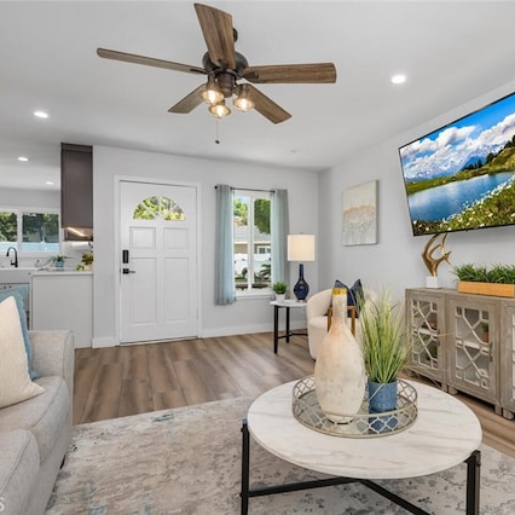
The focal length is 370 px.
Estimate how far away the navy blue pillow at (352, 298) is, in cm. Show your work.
Endpoints: (334, 281), (359, 314)
Physical size ≈ 41.8 cm
Apparent size = √((359 - 334)² + (314 - 281)²) = 41 px
Depth = focal length · physical size / apparent size = 370 · 41.8 / 41 = 377.2 cm
